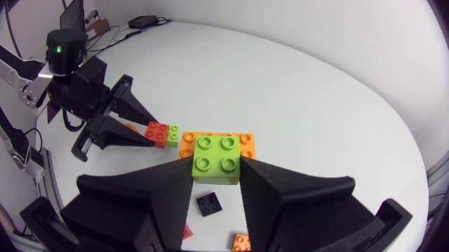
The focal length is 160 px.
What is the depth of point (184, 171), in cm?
8.2
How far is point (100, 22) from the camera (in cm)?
137.9
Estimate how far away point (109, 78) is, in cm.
49.0
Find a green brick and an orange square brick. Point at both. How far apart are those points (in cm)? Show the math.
Green brick: at (215, 169), depth ≈ 10.3 cm
Orange square brick: at (245, 137), depth ≈ 12.2 cm
Offset in the image plane ≈ 3.0 cm
Depth offset = 12.2 − 10.3 = 1.9 cm
Distance = √(offset in the image plane² + depth offset²) = √(3.0² + 1.9²) = 3.6 cm
